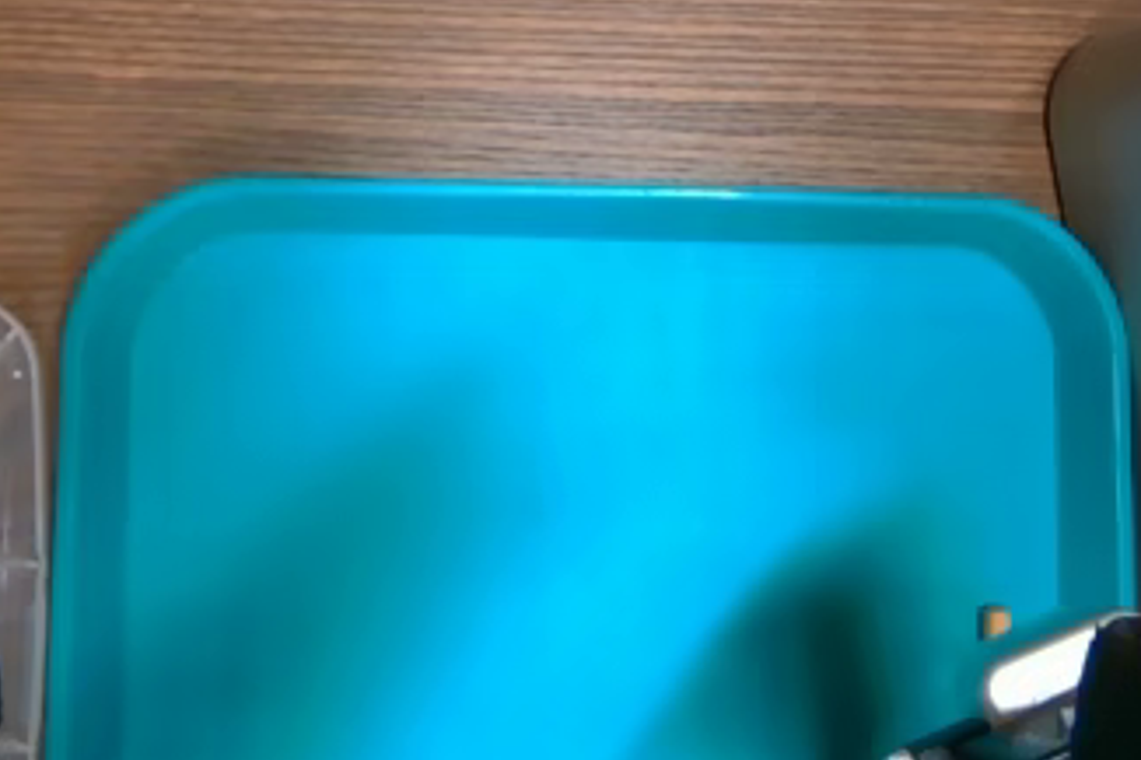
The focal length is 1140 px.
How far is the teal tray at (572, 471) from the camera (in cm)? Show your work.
Real size ≈ 29.9 cm
Opposite edges: (57, 532), (1128, 532)
Size in pixels = 1128 − 57 = 1071 px
Depth = focal length × real size / size in pixels = 1140 × 29.9 / 1071 = 31.8 cm
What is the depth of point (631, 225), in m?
0.327
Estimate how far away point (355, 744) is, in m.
0.307
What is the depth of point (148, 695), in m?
0.300
